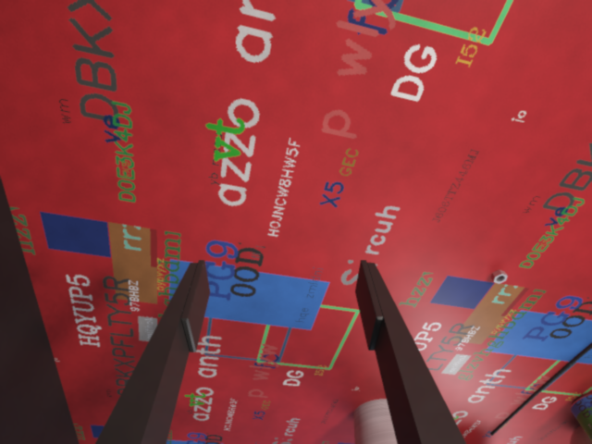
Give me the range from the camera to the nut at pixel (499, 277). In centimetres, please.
The camera is 27.6cm from the nut at pixel (499, 277).
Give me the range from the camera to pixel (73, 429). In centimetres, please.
The camera is 39.5cm from pixel (73, 429).
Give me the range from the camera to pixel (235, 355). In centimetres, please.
The camera is 32.7cm from pixel (235, 355).
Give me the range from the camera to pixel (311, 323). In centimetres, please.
The camera is 30.3cm from pixel (311, 323).
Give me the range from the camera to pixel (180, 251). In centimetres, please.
The camera is 25.1cm from pixel (180, 251).
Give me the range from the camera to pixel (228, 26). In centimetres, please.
The camera is 17.0cm from pixel (228, 26).
